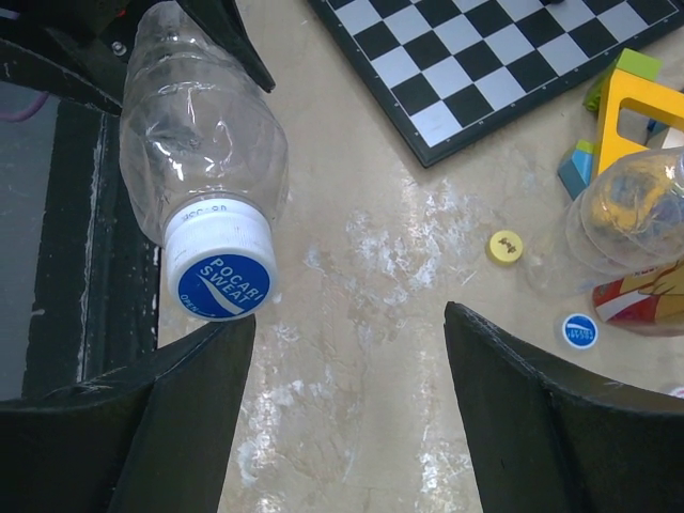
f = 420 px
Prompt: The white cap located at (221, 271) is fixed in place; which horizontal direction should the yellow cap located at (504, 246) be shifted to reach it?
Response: Left.

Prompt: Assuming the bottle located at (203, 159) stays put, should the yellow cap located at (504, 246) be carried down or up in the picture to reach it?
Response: Up.

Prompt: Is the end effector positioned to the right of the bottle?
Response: Yep.

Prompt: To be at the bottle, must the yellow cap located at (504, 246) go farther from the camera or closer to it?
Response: Closer.

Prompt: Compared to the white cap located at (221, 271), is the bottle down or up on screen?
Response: Up.

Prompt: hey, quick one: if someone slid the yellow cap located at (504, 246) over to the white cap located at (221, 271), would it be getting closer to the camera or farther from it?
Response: Closer.

